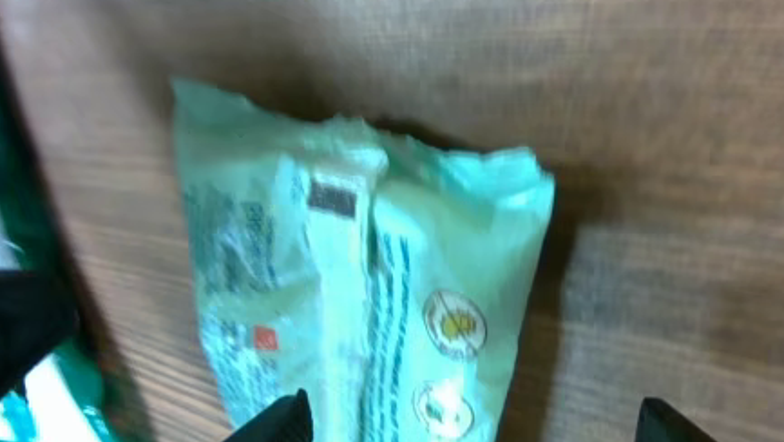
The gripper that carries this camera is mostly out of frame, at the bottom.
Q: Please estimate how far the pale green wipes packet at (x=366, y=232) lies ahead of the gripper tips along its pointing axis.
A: Approximately 0.021 metres.
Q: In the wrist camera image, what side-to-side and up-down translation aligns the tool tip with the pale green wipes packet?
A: Left: 0.019 metres and up: 0.024 metres.
